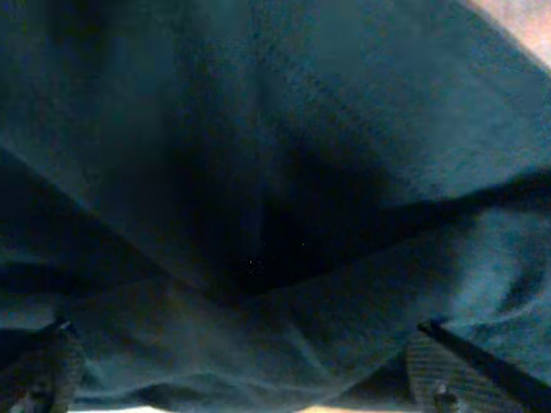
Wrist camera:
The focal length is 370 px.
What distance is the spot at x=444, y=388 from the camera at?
84 mm

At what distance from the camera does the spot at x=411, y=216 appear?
94 mm

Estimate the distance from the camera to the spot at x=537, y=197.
91 mm

